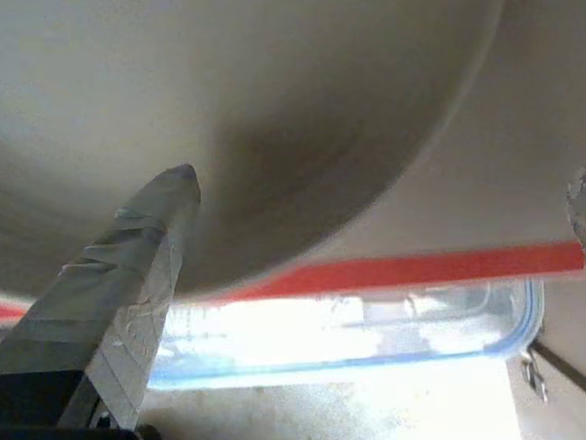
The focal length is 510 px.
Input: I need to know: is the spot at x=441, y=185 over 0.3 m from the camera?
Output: No.
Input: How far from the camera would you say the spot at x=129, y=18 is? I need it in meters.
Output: Close to 0.163 m.
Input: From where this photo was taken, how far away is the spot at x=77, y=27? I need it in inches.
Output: Maybe 6.5 in.
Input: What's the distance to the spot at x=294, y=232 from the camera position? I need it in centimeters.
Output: Roughly 13.4 cm from the viewpoint.
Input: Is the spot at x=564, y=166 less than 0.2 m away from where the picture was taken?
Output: Yes.
